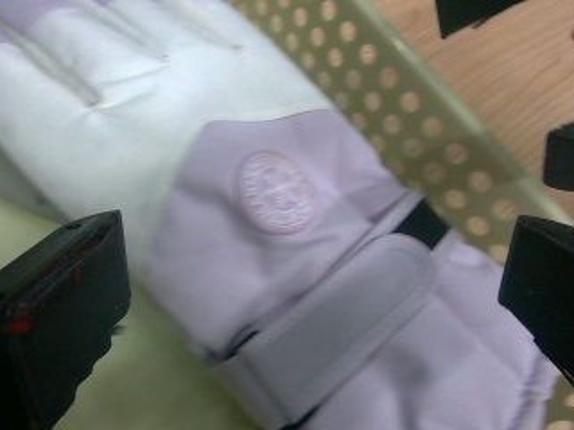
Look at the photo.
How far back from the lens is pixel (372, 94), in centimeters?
The depth is 18 centimeters.
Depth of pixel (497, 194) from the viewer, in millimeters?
About 157 millimeters.
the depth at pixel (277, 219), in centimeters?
13 centimeters from the camera.
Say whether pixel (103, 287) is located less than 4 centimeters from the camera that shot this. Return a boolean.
false
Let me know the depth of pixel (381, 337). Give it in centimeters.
Roughly 12 centimeters.
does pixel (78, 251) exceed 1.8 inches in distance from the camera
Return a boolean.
true
